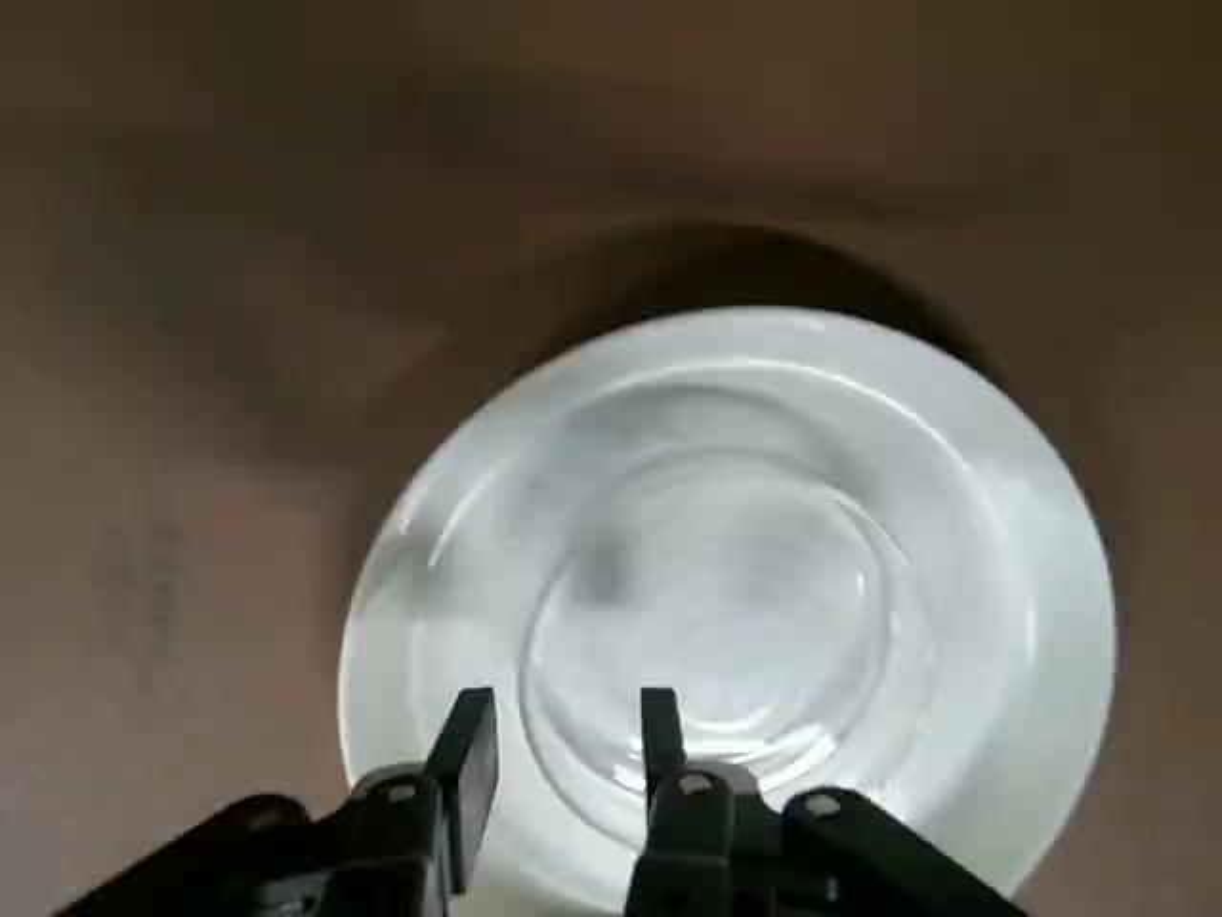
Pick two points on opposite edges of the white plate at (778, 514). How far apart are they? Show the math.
Physical size ≈ 17.9 cm
Edges: (349, 623), (1110, 589)
Size in pixels = √((1110 - 349)² + (623 - 589)²) = 762 px
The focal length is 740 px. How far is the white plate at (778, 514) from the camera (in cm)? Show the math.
Distance from the camera = focal length × physical size / size in pixels = 740 × 17.9 / 762 = 17.4 cm
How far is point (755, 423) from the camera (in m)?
0.17
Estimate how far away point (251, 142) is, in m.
0.16
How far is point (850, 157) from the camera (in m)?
0.17
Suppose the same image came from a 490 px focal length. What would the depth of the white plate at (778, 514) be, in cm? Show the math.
Distance from the camera = focal length × physical size / size in pixels = 490 × 17.9 / 762 = 11.5 cm
